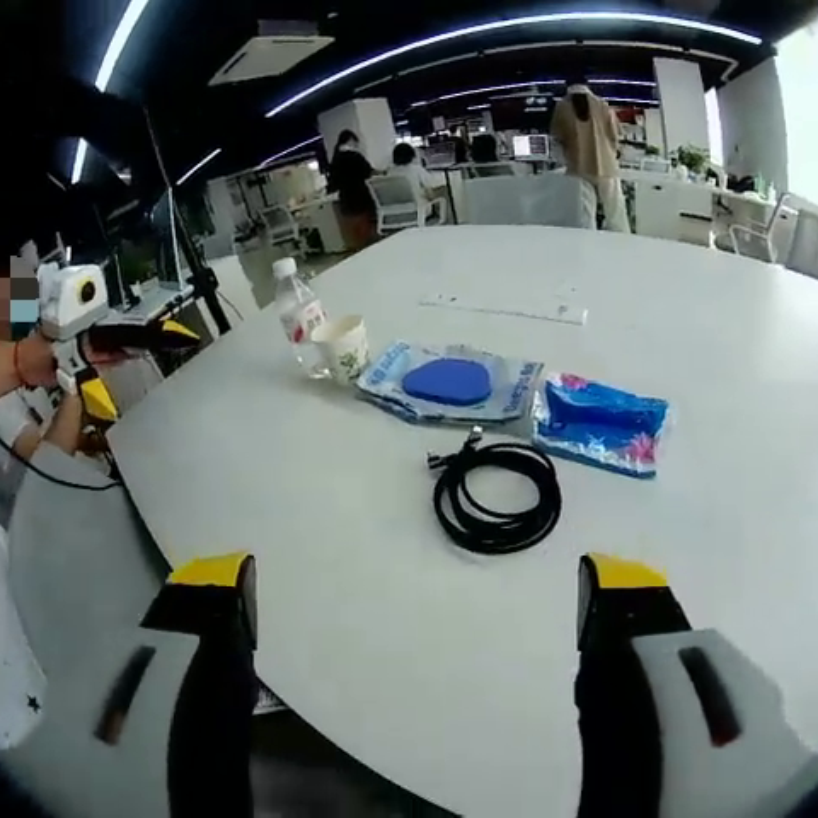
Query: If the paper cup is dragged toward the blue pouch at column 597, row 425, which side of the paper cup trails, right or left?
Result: Left
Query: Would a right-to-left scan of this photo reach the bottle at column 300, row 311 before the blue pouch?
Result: No
